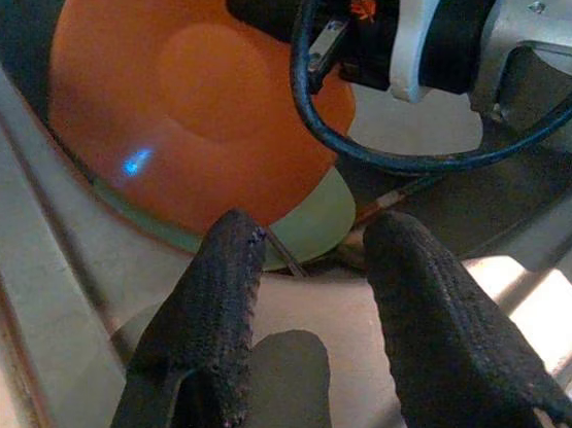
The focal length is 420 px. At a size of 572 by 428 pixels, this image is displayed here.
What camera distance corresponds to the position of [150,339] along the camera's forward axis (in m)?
0.066

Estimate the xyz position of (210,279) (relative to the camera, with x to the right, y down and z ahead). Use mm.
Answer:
(-13, 11, 72)

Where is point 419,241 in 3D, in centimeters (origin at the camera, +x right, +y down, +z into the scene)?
(2.6, 0.5, 8.2)

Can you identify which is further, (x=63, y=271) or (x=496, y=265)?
(x=496, y=265)

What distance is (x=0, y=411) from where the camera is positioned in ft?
0.320

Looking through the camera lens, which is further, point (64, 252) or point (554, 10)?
point (554, 10)

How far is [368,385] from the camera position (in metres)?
0.108

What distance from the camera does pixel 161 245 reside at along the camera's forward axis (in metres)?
0.135

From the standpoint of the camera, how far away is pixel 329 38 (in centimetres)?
17.3

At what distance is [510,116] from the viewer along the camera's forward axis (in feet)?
0.584

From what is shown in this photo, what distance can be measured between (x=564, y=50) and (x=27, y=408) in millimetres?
196

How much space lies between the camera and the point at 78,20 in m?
0.256

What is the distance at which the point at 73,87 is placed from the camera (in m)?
0.278

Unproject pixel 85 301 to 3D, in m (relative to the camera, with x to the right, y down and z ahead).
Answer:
(-0.056, 0.024, 0.114)

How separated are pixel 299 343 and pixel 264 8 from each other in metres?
0.182

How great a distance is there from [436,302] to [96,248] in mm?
103

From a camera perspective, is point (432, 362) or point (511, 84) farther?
point (511, 84)

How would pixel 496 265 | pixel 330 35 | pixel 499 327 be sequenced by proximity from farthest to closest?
pixel 330 35 > pixel 496 265 > pixel 499 327

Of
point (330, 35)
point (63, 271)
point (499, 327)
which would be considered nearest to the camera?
point (499, 327)

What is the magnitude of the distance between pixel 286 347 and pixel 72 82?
0.824ft

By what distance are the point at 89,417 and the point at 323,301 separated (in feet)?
0.218

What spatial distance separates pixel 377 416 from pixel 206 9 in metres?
0.238

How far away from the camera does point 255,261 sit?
83mm
